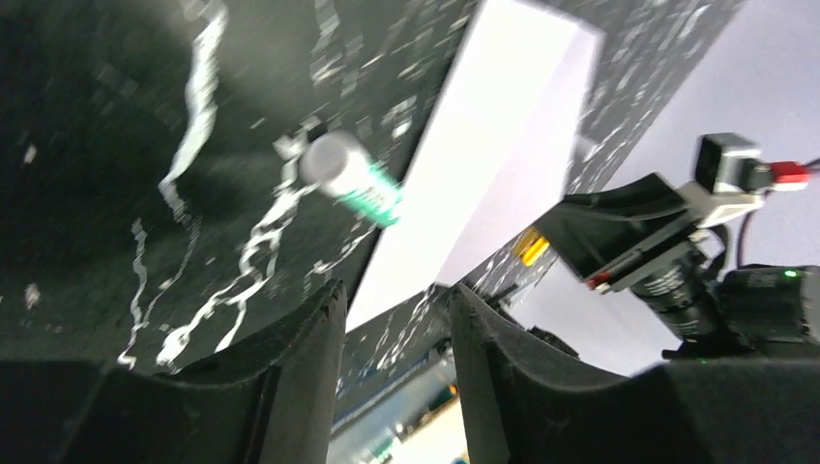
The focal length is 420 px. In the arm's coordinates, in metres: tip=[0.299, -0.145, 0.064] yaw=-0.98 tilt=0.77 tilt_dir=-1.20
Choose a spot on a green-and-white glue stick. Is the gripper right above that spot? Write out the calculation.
Green-and-white glue stick: pixel (336, 166)
Where the gripper would land: (306, 197)
Offset right in the picture: about 0.009 m
Offset up in the picture: about 0.023 m
Picture right, in the arm's axes = (cos(yaw), sin(yaw)) = (cos(-0.98), sin(-0.98)) = (0.557, -0.830)
Picture up, in the arm's axes = (-sin(yaw), cos(yaw)) = (0.830, 0.557)
Move = offset right * picture right + offset up * picture up = 0.009 * (0.557, -0.830) + 0.023 * (0.830, 0.557) = (0.024, 0.005) m
Target = tip + move = (0.299, -0.145) + (0.024, 0.005) = (0.323, -0.140) m
Distance to move = sqrt(0.024^2 + 0.005^2) = 0.025 m
Lined up (within 0.02 m)? 0.025 >= 0.02, so no
